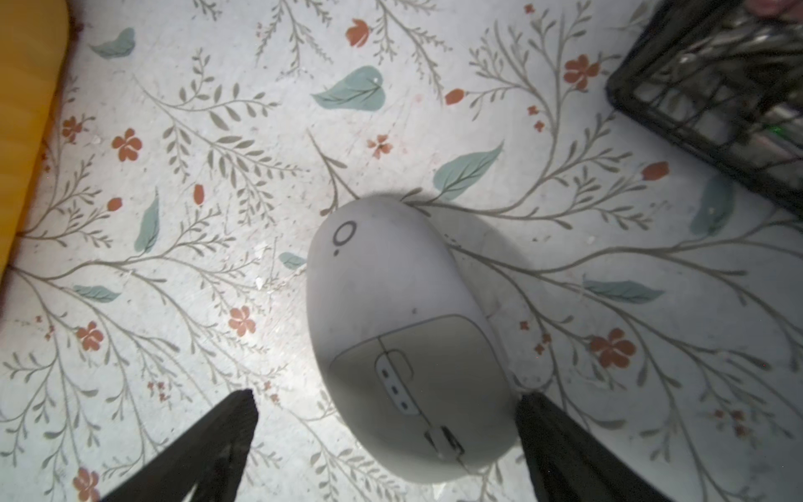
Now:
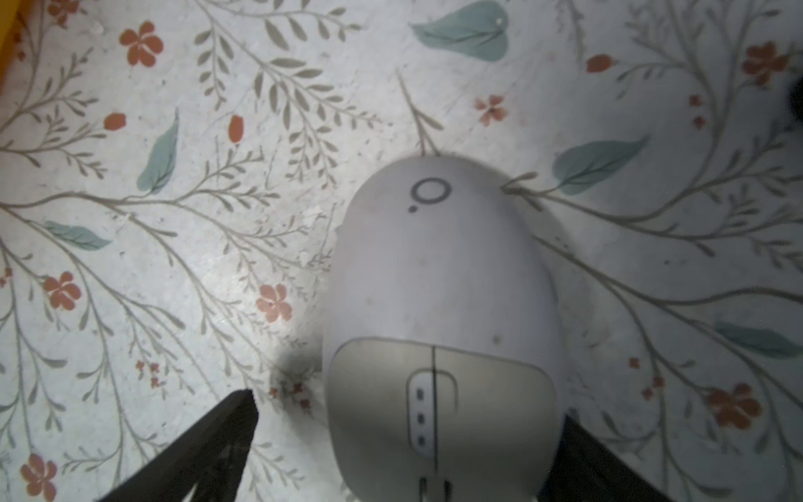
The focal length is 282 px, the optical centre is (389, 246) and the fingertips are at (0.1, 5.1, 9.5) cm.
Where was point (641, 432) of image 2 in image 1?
[540, 382]
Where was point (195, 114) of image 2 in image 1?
[169, 188]
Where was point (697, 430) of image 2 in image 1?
[586, 374]
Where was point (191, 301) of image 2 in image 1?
[182, 329]
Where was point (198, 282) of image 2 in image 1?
[185, 313]
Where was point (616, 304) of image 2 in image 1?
[501, 280]
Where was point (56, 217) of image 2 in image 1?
[80, 282]
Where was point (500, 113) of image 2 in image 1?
[387, 148]
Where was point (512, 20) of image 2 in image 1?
[385, 77]
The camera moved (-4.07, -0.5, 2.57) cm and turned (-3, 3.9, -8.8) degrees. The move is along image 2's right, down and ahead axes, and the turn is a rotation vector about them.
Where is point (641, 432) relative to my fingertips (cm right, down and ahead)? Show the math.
In image 1: (540, 382)
Lens distortion: small
With the camera's turn undone = (540, 382) rotated by (3, -3.9, 8.8) degrees = (493, 379)
Parallax in x = 493 - 641 = -148 px
Pixels from centre = 493 - 389 = 104 px
Depth = (focal length * move right - pixels from centre * move ahead) / parallax = (282 * (-4.07) - 104 * 2.57) / (-148) = (-1147.74 - 267.28) / (-148) = -1415.02 / (-148) = 9.6 cm
Right of the camera ~ 8.6 cm
Down from the camera ~ 5.9 cm
From the fingertips = (right, down, depth) - fingertips = (8.6, 5.9, 9.6) - (0.1, 5.1, 9.5) = (8.5, 0.8, 0.1) cm
Would closing now pinch that exact spot? no
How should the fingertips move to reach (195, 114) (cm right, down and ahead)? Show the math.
In image 1: (169, 188)
Lens distortion: small
With the camera's turn undone = (169, 188) rotated by (3, -3.9, 8.8) degrees = (146, 131)
Parallax in x = 146 - 195 = -49 px
Pixels from centre = 146 - 389 = -243 px
Depth = (focal length * move right - pixels from centre * move ahead) / parallax = (282 * (-4.07) - (-243) * 2.57) / (-49) = (-1147.74 - (-624.51)) / (-49) = -523.23 / (-49) = 10.7 cm
Right of the camera ~ -7.4 cm
Down from the camera ~ -4.7 cm
From the fingertips = (right, down, depth) - fingertips = (-7.4, -4.7, 10.7) - (0.1, 5.1, 9.5) = (-7.5, -9.8, 1.2) cm
Would closing now pinch that exact spot? no
